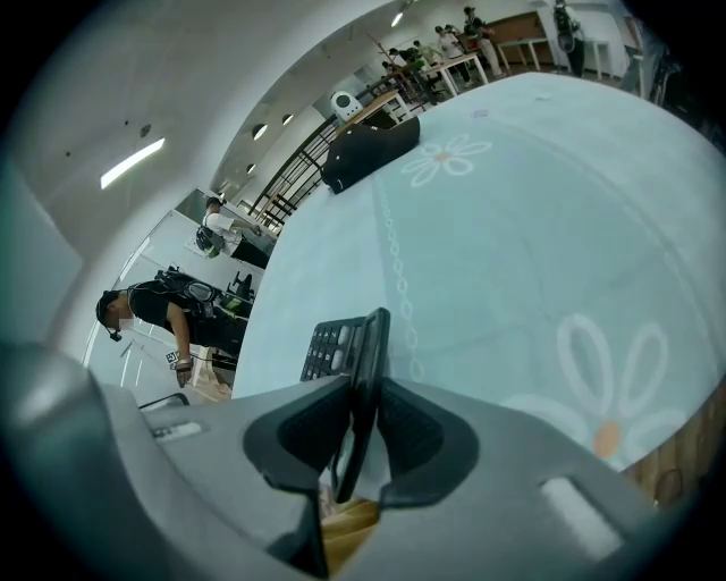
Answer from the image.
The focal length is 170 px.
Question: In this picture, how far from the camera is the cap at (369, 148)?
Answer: 30.4cm.

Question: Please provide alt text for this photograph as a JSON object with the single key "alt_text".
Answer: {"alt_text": "Fisheye view of a gripper holding a dark calculator over a table with a pale patterned cloth, with people working in the room beyond."}

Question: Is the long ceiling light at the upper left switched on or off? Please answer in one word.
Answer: On

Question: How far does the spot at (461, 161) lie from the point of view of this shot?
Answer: 19.1cm.

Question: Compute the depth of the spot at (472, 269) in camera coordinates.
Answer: 13.1cm.

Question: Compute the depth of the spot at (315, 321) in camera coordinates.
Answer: 23.7cm.

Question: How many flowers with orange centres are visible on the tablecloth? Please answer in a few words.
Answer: Two flowers

